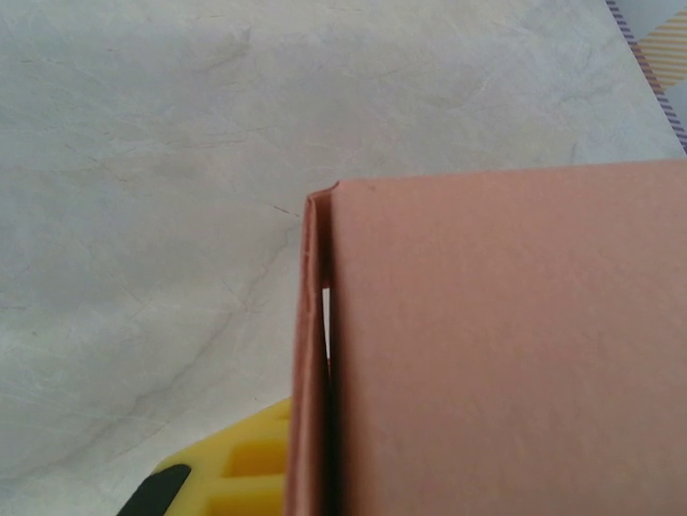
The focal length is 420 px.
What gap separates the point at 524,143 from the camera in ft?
1.335

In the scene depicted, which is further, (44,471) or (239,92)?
(239,92)

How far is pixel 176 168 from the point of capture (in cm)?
24.8

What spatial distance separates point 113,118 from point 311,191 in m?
0.125

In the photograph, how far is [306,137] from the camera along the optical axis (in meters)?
0.296

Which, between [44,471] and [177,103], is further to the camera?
[177,103]

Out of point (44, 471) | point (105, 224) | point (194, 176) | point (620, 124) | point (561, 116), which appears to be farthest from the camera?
point (620, 124)

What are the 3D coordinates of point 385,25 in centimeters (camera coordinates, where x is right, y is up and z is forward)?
(4.3, 20.7, 37.0)

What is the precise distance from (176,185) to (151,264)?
50 mm

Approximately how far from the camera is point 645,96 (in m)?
0.561

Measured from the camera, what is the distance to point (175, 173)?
24.7cm

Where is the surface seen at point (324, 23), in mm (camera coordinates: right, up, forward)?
(-10, 191, 338)

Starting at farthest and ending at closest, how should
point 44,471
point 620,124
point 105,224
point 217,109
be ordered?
point 620,124
point 217,109
point 105,224
point 44,471

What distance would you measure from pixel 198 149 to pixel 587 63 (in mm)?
504

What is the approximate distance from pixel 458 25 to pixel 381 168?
215 millimetres

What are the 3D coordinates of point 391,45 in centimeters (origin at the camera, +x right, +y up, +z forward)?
(4.7, 18.6, 36.5)

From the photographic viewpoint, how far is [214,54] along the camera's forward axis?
283mm

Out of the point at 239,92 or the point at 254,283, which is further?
the point at 239,92

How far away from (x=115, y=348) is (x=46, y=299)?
0.039m

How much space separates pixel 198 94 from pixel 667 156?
57.7cm

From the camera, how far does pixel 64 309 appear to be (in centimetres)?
20.2

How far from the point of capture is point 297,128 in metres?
0.295

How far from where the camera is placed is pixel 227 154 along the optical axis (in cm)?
26.5
